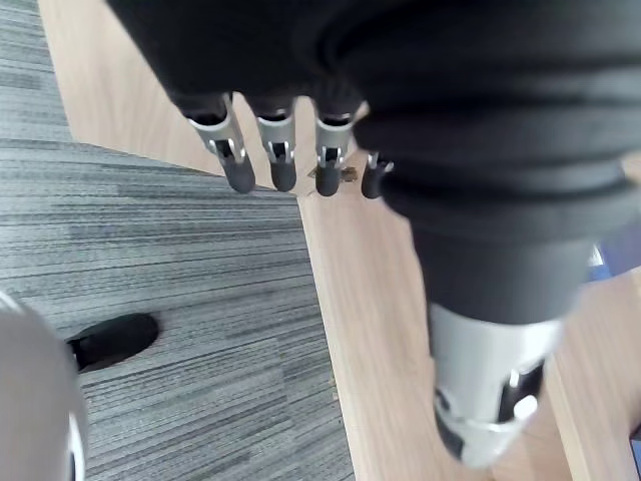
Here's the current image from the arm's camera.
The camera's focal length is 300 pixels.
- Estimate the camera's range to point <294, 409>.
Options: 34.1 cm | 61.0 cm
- 61.0 cm
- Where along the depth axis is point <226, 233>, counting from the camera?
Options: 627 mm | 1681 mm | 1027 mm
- 627 mm
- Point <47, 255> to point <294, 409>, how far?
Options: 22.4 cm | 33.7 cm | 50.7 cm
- 50.7 cm
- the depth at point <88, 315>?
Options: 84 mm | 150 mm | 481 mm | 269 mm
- 481 mm
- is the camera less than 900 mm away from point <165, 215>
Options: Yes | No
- Yes
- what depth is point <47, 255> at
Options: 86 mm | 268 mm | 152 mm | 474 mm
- 474 mm
